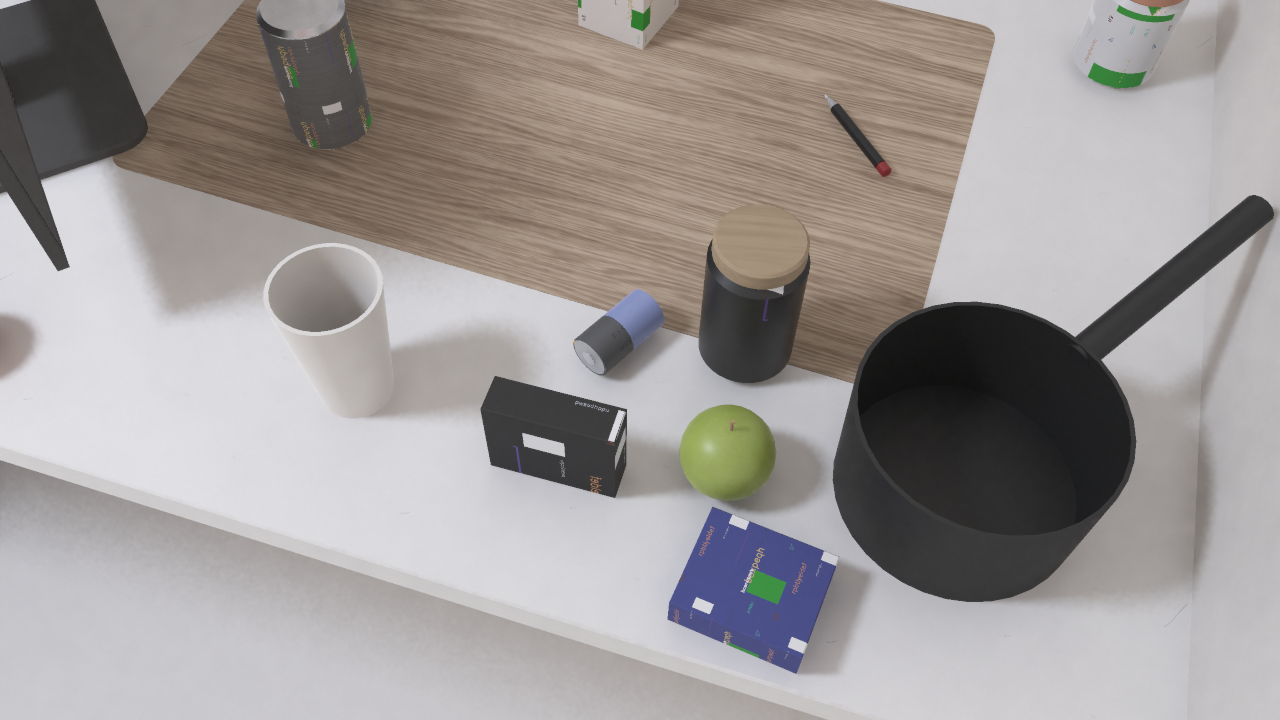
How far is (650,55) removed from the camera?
3.318 feet

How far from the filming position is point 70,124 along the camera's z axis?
93.8 centimetres

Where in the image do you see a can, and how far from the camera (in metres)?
(316, 70), 0.867 metres

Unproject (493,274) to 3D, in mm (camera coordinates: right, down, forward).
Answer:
(-111, -65, 868)

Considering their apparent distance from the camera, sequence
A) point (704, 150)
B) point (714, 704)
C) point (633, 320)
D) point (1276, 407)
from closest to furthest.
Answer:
point (1276, 407) < point (633, 320) < point (704, 150) < point (714, 704)

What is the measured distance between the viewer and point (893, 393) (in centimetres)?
80.7

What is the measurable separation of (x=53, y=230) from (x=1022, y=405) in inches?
26.50

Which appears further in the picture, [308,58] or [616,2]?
[616,2]

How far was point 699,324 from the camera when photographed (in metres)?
0.84

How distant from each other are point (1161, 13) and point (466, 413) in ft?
2.11

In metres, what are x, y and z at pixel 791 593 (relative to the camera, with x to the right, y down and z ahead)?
(0.092, 0.142, 0.695)

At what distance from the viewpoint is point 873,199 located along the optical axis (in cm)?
91.8

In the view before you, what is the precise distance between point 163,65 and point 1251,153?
88.8 centimetres

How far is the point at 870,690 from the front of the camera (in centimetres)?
69.1

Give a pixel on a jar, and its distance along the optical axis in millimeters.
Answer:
(753, 292), 728 millimeters

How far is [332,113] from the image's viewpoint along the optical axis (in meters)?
0.90

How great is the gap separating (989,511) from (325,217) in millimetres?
543

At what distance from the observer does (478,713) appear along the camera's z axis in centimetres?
141.9

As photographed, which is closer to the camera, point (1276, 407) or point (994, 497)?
point (1276, 407)
